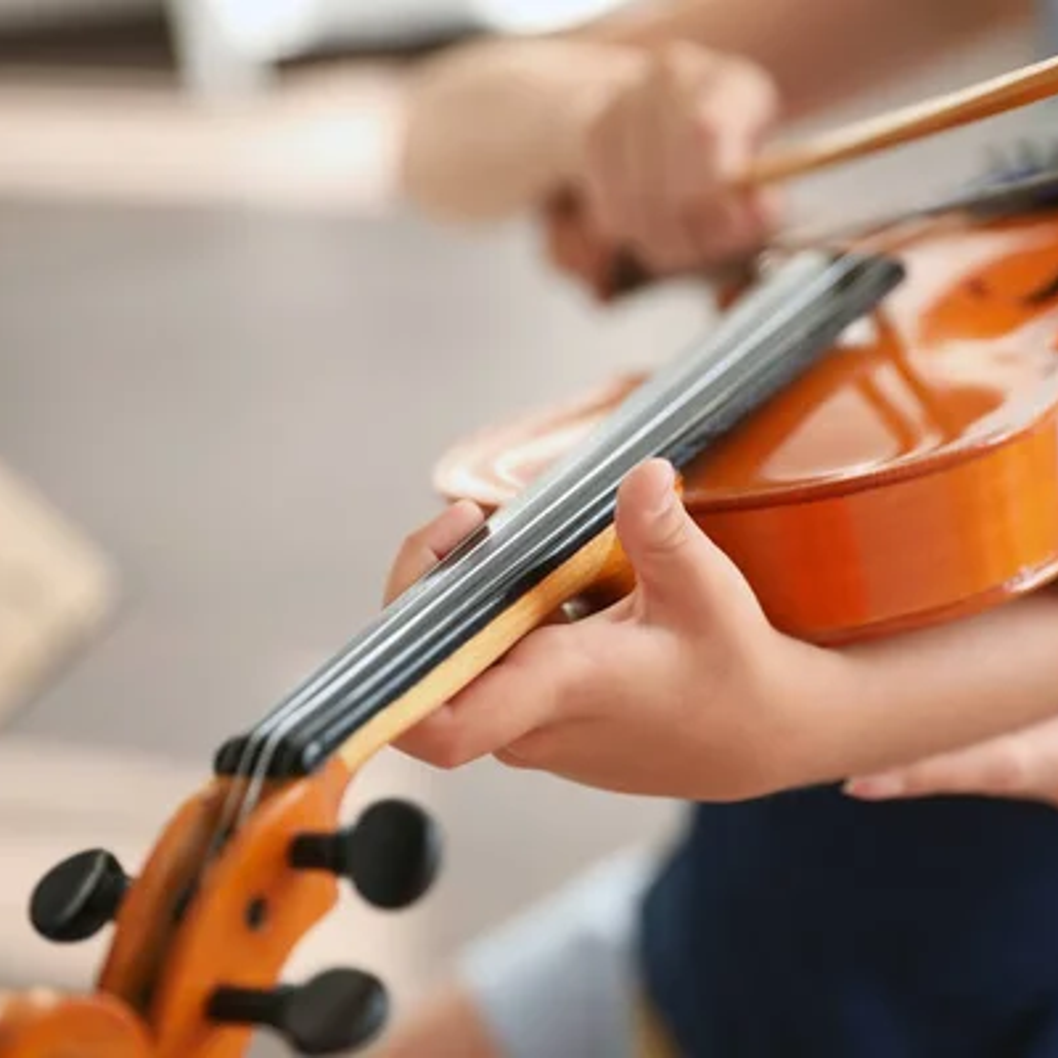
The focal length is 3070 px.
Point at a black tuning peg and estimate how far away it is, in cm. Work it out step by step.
Position in the image: (379, 853)
Endpoints: (289, 853), (440, 853)
Size in pixels = 440 − 289 = 151 px
True size ≈ 3.2 cm
Distance = focal length × true size ÷ size in pixels = 3070 × 3.2 ÷ 151 = 65.1 cm
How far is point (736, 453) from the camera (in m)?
0.792
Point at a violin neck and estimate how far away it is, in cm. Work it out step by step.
Position in the image: (556, 527)
Endpoints: (249, 776), (879, 257)
Size in pixels = √((879 − 249)² + (776 − 257)²) = 816 px
True size ≈ 18.7 cm
Distance = focal length × true size ÷ size in pixels = 3070 × 18.7 ÷ 816 = 70.4 cm
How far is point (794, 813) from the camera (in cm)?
93.2
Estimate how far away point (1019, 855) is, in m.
0.906
